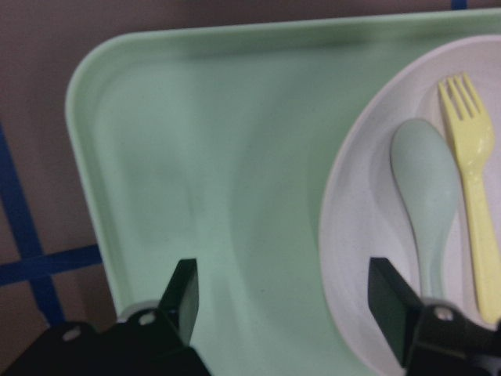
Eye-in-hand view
**Question:** Move the jaws to point at the fork: how far each way?
**Answer:** Right by 10 centimeters / up by 6 centimeters.

**Question:** How far ahead of your fingertips is the fork, counting only the way the gripper faces?
**Answer:** About 5 centimeters.

